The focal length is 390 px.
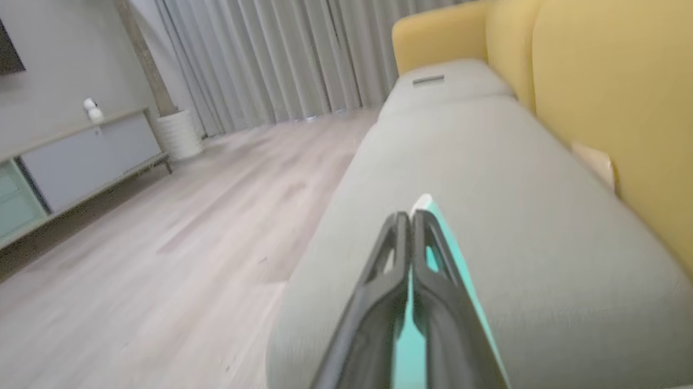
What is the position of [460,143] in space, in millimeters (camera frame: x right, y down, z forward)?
(274, -123, 910)

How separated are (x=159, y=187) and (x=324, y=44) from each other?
69.81 inches

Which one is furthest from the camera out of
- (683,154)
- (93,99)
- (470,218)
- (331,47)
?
(331,47)

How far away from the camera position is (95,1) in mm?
3021

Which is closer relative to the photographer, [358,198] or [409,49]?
[358,198]

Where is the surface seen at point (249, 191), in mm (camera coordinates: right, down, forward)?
(-512, -15, 2189)

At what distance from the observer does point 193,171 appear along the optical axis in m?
2.91

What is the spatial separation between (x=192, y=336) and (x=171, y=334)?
0.08 meters

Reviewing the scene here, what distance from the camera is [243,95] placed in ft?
12.50

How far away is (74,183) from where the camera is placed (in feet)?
7.47

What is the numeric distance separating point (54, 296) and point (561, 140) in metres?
1.89

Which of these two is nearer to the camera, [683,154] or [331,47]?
[683,154]

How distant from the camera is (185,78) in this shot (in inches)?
151.74

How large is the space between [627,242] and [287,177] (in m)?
1.91

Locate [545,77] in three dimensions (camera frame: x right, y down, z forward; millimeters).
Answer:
(600, -358, 1094)

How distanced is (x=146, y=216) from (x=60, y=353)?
3.550 ft

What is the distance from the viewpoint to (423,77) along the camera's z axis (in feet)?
6.16

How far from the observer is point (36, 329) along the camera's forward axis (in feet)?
4.71

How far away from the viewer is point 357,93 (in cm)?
358.1

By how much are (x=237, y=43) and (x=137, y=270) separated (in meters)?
2.59

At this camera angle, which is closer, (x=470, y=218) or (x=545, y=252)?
(x=545, y=252)

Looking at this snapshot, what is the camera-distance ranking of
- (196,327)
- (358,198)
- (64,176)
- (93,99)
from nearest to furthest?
(358,198) → (196,327) → (64,176) → (93,99)

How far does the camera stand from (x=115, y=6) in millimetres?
3179
